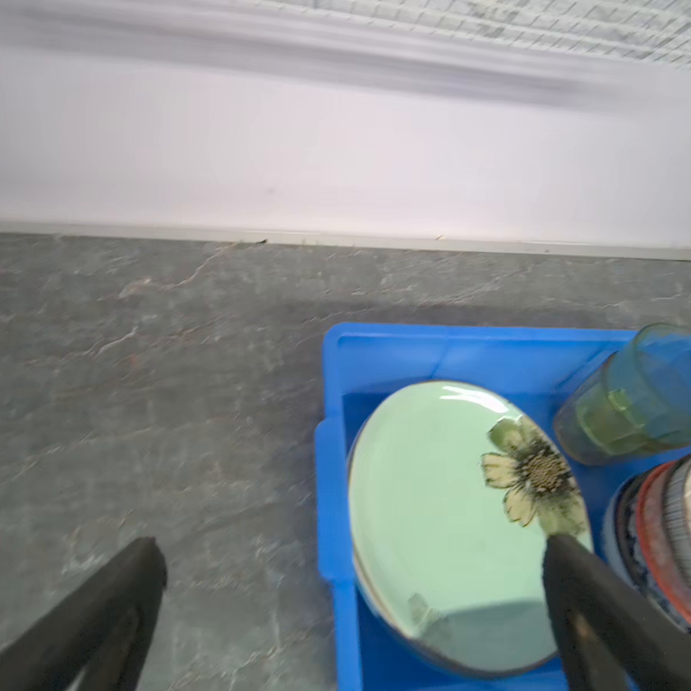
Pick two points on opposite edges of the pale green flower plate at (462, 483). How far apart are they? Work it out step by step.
Real size ≈ 20.0 cm
Edge pixels: (419, 651), (505, 400)
Apparent size = √((505 - 419)² + (651 - 400)²) = 265 px
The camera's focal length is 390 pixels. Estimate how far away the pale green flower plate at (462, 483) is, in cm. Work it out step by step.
Distance from the camera = focal length · real size / apparent size = 390 · 20.0 / 265 = 29.4 cm
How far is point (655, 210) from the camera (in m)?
0.562
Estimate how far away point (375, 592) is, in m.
0.261
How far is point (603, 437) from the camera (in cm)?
33.8
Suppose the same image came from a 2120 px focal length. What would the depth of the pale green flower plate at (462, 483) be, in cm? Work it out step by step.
Distance from the camera = focal length · real size / apparent size = 2120 · 20.0 / 265 = 160.0 cm
